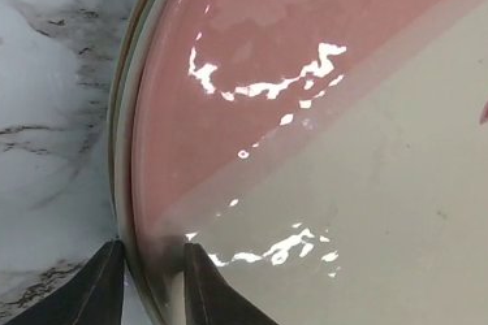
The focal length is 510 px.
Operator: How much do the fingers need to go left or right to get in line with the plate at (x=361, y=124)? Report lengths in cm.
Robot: Right by 6.5 centimeters.
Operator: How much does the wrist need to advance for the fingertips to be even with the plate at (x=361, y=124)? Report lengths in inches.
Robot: 1.5 inches.
